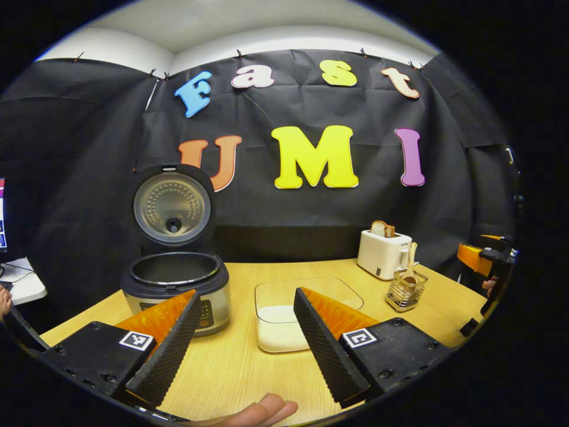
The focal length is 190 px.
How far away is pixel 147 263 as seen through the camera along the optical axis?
31.6 centimetres

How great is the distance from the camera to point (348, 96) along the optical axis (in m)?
0.637

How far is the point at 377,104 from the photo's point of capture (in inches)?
24.17

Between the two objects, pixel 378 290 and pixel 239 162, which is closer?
pixel 378 290

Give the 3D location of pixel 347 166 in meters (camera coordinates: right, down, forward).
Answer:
(0.247, -0.201, 0.673)

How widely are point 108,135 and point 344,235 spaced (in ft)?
4.059

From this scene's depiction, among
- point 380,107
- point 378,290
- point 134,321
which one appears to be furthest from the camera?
point 380,107

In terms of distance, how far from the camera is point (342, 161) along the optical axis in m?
0.673

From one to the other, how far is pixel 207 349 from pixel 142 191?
1.321 ft

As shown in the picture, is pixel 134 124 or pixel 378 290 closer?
pixel 378 290

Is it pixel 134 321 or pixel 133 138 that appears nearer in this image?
pixel 134 321

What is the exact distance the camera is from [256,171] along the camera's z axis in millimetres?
733

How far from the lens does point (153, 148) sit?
28.83 inches

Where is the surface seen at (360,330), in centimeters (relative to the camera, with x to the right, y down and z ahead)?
(4.3, 6.6, 7.3)

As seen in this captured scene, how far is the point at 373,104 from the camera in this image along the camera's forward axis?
619mm

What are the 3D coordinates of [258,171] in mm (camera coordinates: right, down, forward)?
(-100, -191, 732)

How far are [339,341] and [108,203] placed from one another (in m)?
0.999

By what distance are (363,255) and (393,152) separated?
1.538ft

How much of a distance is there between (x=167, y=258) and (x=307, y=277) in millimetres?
439

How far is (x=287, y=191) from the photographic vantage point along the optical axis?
2.373 feet

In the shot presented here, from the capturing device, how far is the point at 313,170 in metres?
0.697

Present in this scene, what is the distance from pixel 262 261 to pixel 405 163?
2.456 feet

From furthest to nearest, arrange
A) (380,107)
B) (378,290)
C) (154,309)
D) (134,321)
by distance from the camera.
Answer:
(380,107)
(378,290)
(154,309)
(134,321)
